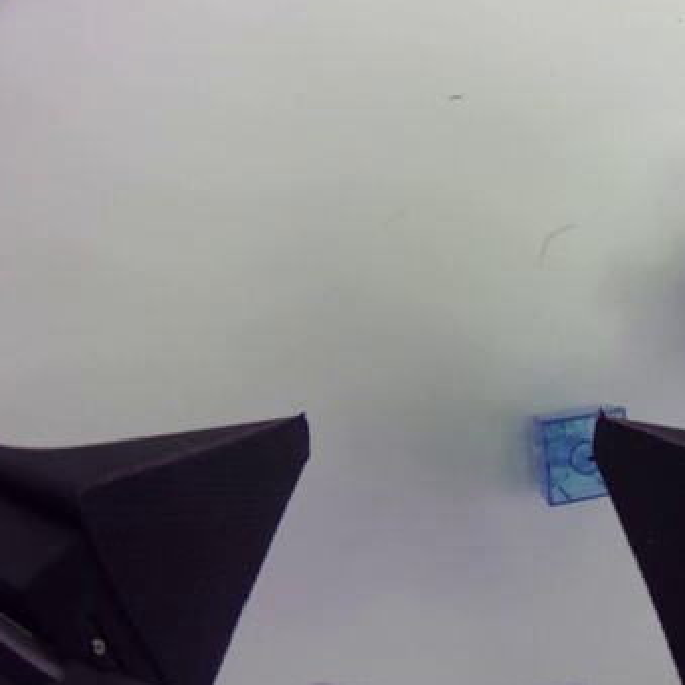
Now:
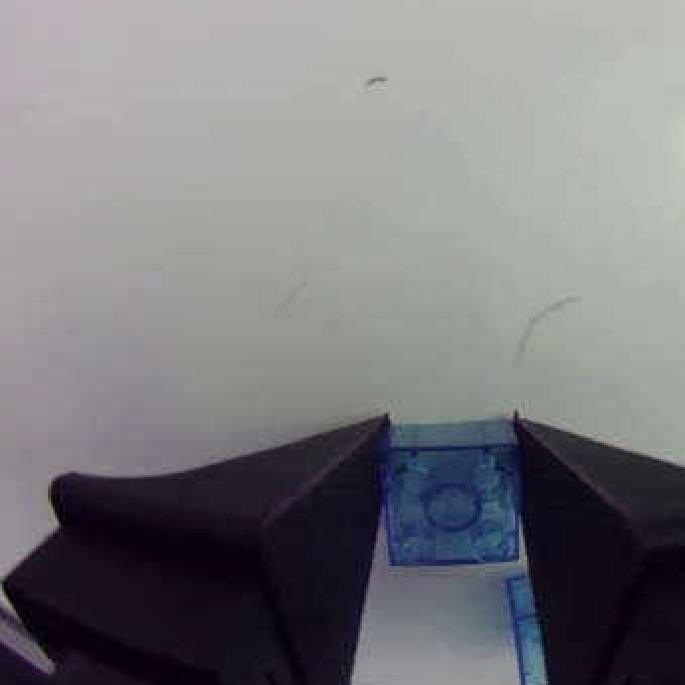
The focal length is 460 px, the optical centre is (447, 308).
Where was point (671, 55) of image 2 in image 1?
[635, 92]
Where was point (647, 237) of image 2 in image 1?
[618, 195]
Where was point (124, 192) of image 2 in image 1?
[278, 148]
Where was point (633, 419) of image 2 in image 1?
[615, 305]
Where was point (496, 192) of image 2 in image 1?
[527, 165]
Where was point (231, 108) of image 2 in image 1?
[363, 105]
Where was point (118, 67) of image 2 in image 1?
[272, 69]
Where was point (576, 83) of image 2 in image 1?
[575, 108]
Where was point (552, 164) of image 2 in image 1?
[560, 151]
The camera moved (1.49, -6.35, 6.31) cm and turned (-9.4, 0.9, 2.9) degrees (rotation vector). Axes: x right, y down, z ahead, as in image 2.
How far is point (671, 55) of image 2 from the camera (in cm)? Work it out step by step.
Same point in image 1: (635, 92)
Lens distortion: too large to triangulate
Depth by eye: about 11.1 cm
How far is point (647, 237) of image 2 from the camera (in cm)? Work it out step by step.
Same point in image 1: (618, 195)
Lens distortion: too large to triangulate
Depth by eye: about 11.3 cm
